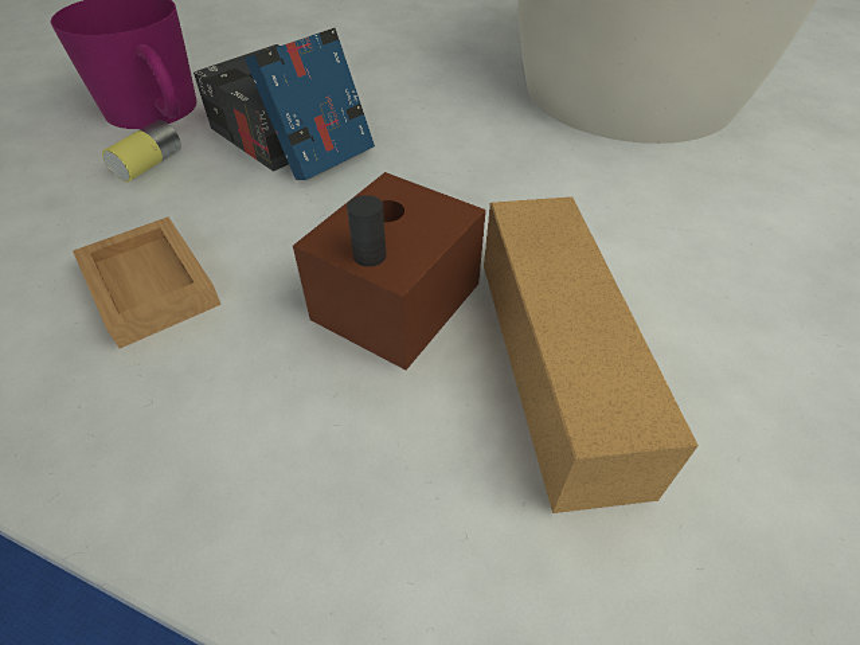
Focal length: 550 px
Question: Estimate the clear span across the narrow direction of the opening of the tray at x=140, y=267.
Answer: 4 centimeters

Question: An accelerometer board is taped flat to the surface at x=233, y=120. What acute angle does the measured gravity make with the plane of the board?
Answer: 0°

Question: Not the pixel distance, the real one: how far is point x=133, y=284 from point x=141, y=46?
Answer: 21 centimeters

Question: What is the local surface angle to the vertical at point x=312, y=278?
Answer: 0°

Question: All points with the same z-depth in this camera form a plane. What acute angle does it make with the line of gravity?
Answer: 48°

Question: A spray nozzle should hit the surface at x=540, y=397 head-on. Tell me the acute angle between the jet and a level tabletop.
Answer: 0°

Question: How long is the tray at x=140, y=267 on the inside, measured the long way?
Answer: 6 centimeters

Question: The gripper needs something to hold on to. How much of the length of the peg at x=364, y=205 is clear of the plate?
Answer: 3 centimeters

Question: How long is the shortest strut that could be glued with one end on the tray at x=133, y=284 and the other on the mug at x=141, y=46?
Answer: 12 centimeters

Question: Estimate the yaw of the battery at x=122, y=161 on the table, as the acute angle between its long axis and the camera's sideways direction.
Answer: 61°

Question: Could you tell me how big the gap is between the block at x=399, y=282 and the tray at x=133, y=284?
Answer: 6 centimeters

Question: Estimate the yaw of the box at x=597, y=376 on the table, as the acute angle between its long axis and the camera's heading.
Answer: 7°

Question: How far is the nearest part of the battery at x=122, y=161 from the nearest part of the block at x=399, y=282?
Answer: 20 centimeters

